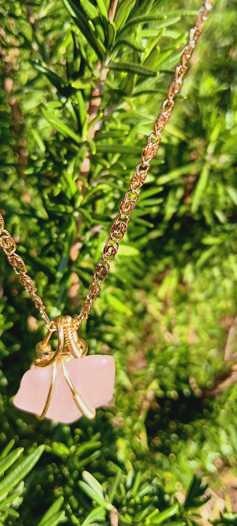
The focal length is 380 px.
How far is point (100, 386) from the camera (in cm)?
18.6
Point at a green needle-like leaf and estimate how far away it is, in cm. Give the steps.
Position in the image: (132, 69)
Endpoints: (108, 63), (156, 73)
Size in pixels = √((156 − 108)² + (73 − 63)²) = 49 px
Physical size ≈ 2.0 cm
Depth = focal length × physical size / size in pixels = 380 × 2.0 / 49 = 15.5 cm
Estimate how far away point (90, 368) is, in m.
0.180
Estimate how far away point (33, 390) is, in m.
0.182
